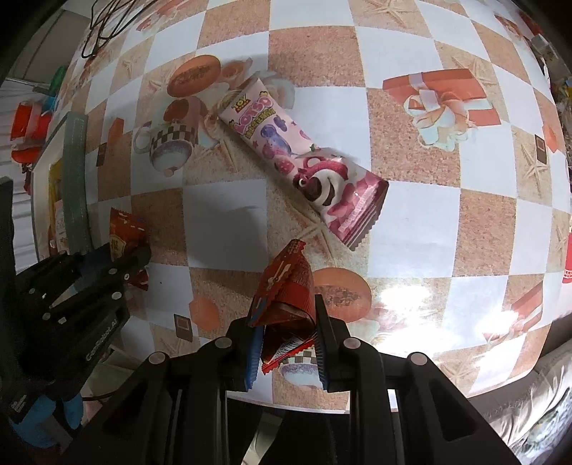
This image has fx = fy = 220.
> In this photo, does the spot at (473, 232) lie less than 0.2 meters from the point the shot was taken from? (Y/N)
Y
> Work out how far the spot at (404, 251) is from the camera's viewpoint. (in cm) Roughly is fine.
13 centimeters
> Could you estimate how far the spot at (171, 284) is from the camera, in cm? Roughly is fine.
17 centimeters
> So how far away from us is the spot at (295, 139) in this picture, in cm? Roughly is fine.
13 centimeters
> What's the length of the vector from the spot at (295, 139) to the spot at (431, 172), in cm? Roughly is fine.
9 centimeters
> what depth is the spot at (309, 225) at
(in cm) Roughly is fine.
14 centimeters
